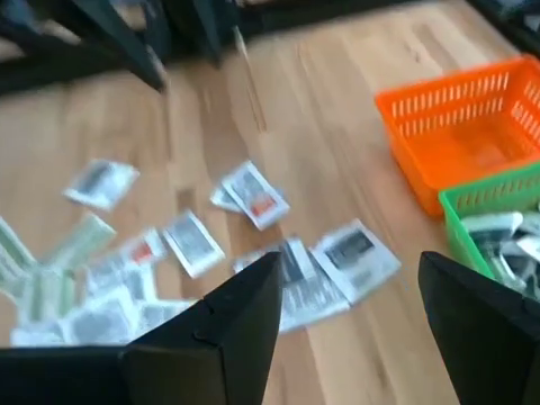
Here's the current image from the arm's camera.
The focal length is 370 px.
Prompt: If you had to nudge the white printed packet at pixel x=194, y=245 out of the gripper's reach, which direction, left or right, in the camera frame would you nudge it?
Response: Left

Prompt: Suppose someone pokes the orange basket at pixel x=496, y=117 so it slides left in the picture; does it go away from the centre or toward the centre of the frame?
Response: Toward the centre

Prompt: Suppose the image is mirrored so that its top and bottom trade places. Is the orange basket at pixel x=496, y=117 then on the left or right side?
Response: Right

